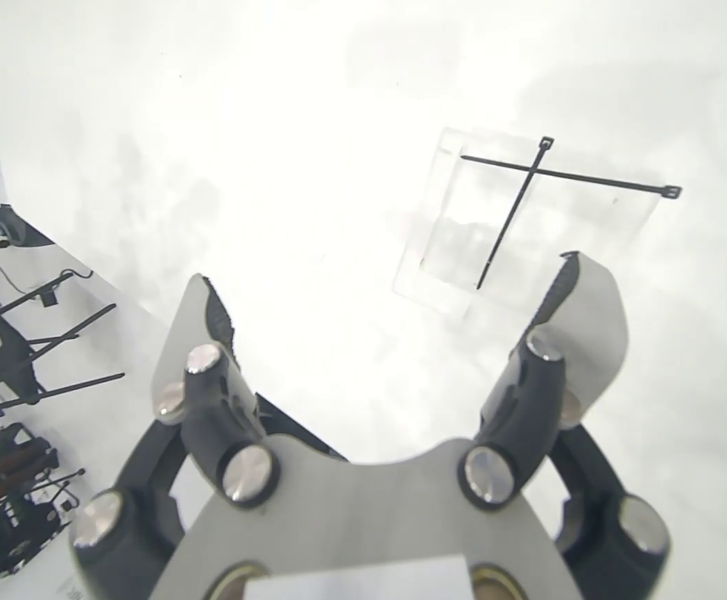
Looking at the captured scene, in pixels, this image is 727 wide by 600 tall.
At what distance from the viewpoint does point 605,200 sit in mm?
146

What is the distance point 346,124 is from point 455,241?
0.11 m

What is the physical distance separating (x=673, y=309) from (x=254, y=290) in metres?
0.30

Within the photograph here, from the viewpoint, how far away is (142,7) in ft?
0.79

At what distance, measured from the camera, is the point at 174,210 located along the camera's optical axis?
0.32 m

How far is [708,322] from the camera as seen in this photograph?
144 mm

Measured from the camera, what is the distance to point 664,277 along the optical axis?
14.6 centimetres

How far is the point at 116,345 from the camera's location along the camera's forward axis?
2.20 meters

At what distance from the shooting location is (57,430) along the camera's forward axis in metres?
3.82

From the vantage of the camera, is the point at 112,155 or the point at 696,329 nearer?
the point at 696,329

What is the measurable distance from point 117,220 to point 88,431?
12.854 feet

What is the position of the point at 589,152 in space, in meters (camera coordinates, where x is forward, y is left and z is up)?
(0.142, -0.114, 0.074)

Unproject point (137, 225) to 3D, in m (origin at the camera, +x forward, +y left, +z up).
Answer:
(0.357, 0.254, 0.088)

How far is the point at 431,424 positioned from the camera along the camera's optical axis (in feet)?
0.82

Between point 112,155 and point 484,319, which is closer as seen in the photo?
point 484,319

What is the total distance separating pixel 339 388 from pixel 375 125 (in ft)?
0.70
